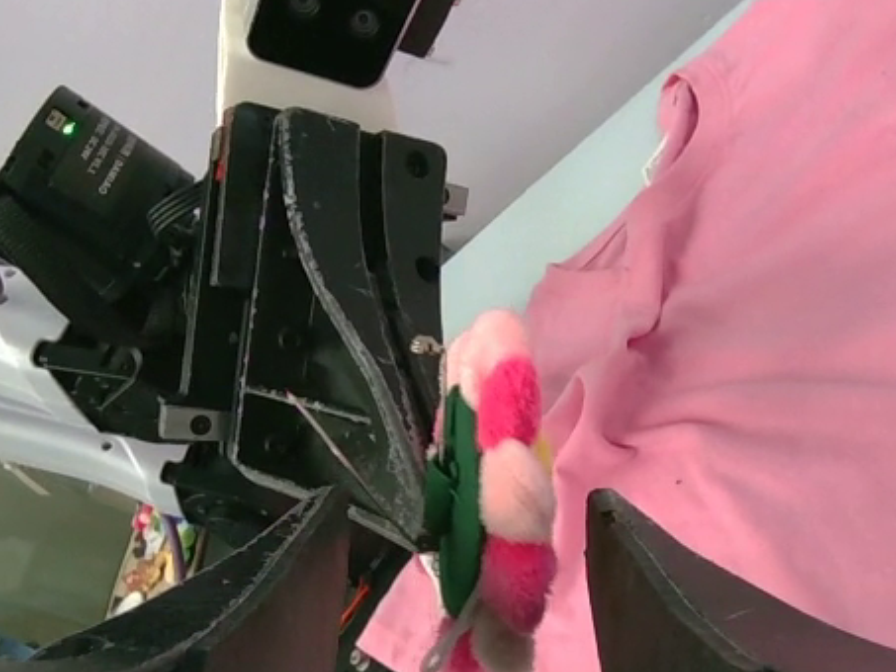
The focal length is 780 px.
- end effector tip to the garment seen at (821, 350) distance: 24.9 cm
